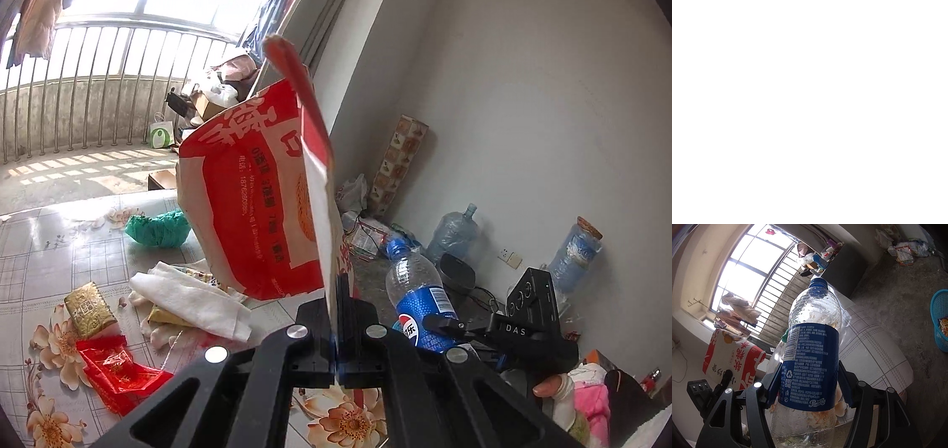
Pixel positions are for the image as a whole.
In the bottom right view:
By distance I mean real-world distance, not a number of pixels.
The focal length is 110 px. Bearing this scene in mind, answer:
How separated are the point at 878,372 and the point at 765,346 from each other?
2.02m

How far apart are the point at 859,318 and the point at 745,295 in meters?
2.73

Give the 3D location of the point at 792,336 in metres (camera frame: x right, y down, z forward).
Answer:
(-0.016, -0.001, 0.097)

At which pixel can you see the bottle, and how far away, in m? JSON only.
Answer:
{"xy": [811, 355], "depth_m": 0.084}

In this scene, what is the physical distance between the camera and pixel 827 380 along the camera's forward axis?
0.08 m

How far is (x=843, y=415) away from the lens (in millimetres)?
133

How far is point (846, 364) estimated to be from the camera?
184 millimetres

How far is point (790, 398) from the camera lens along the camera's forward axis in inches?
2.91

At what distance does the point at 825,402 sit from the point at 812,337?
0.06 meters

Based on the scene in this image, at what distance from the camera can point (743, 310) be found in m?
1.64

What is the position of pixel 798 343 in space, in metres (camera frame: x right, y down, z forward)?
(-0.009, 0.005, 0.090)

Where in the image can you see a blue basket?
(941, 320)

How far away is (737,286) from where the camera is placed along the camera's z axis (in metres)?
1.95

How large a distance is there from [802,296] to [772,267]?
253.7 centimetres

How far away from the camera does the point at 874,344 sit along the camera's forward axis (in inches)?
6.10

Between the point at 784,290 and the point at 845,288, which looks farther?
the point at 784,290

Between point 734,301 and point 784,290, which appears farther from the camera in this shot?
point 784,290

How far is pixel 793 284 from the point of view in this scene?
7.081ft

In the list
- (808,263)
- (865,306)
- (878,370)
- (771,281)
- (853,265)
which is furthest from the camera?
(771,281)
